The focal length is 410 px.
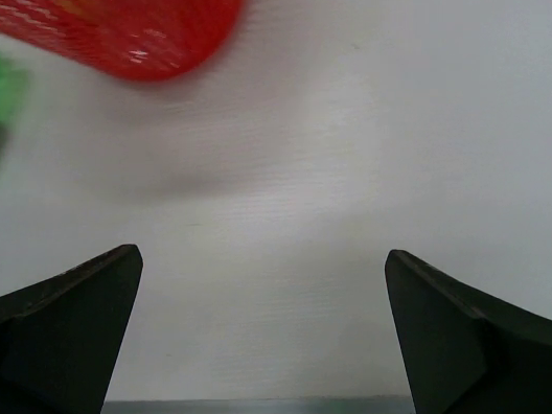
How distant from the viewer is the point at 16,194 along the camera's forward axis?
0.399 metres

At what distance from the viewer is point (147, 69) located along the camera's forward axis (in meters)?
0.331

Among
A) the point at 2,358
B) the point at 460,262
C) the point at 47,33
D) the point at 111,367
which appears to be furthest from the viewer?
the point at 460,262

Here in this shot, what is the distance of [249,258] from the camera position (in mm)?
362

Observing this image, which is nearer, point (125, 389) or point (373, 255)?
point (373, 255)

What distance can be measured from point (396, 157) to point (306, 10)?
0.152 meters

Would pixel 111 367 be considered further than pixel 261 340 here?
No

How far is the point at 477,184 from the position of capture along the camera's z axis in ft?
1.105

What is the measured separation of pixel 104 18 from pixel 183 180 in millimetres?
168

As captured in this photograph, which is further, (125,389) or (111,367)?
(125,389)

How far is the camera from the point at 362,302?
346mm

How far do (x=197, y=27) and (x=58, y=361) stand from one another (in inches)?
10.63

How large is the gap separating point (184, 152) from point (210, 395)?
0.220 m

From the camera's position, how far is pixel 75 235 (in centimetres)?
38.7

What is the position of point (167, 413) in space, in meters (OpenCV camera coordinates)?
(-0.099, 0.188, 0.369)

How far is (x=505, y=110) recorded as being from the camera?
0.336m

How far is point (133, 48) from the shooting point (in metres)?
0.281

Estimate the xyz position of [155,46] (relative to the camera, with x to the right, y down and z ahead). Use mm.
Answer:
(-87, -115, 294)

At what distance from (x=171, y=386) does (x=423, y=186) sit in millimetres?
284

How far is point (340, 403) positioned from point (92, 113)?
13.68 inches

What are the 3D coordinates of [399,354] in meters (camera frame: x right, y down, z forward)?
(0.104, 0.124, 0.340)

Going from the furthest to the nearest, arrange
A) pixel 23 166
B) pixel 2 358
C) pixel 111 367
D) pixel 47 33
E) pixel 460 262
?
pixel 23 166 → pixel 460 262 → pixel 47 33 → pixel 111 367 → pixel 2 358

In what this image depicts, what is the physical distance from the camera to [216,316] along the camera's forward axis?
0.364 metres
